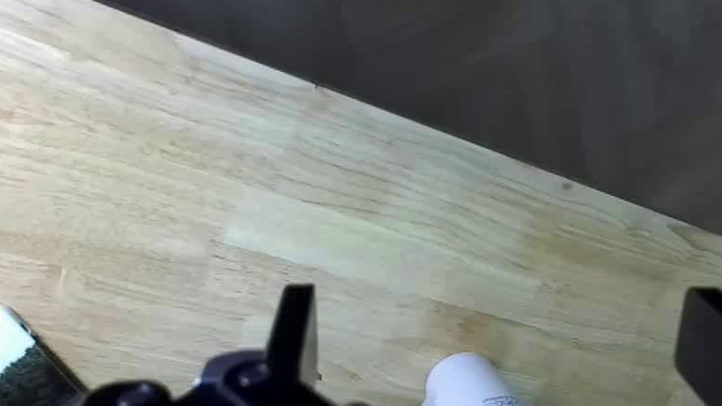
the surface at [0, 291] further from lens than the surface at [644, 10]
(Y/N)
N
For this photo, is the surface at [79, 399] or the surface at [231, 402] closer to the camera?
The surface at [231, 402]
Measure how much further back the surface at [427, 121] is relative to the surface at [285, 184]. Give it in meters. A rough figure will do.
0.77 m
